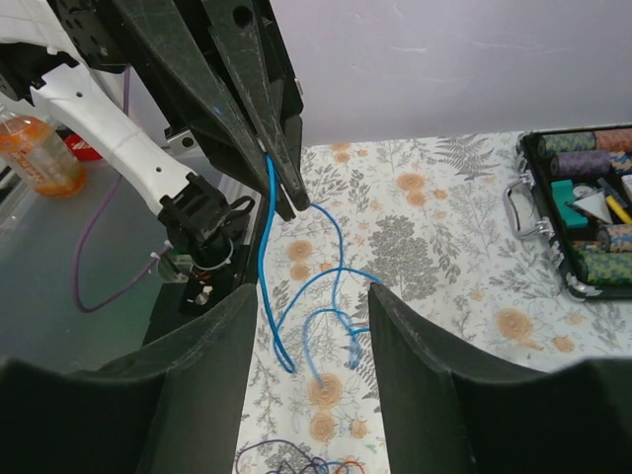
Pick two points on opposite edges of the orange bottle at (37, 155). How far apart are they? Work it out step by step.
Real size ≈ 10.1 cm
Endpoints: (19, 174), (57, 134)
Size in the image = √((57 − 19)² + (174 − 134)²) = 55 px
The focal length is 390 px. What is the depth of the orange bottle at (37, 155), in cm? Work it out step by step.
Depth = focal length × real size ÷ size in the image = 390 × 10.1 ÷ 55 = 71.6 cm
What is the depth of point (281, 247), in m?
0.602
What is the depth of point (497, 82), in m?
0.673
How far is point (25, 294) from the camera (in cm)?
63.0
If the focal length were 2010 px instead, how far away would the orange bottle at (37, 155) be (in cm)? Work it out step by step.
Depth = focal length × real size ÷ size in the image = 2010 × 10.1 ÷ 55 = 369.1 cm
